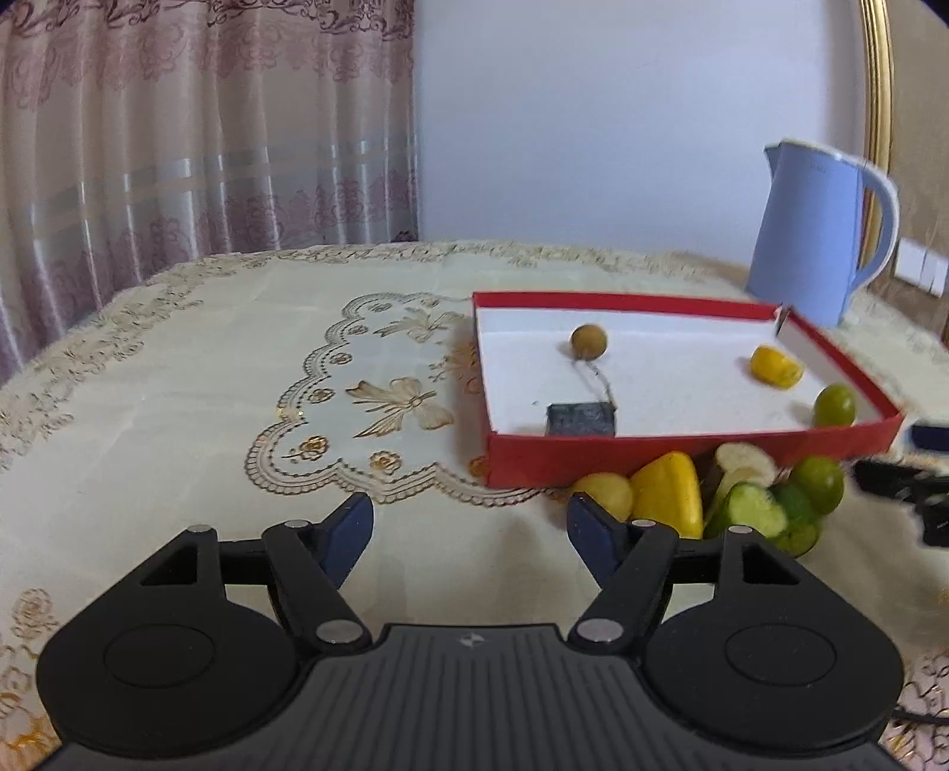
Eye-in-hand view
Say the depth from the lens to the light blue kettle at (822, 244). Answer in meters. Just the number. 0.396
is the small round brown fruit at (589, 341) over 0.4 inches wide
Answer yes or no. Yes.
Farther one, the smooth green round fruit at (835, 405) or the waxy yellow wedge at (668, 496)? smooth green round fruit
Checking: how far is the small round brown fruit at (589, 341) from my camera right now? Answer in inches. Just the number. 12.2
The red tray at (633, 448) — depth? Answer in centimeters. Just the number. 19.5
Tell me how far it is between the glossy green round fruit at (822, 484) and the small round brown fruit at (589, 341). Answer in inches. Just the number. 7.4
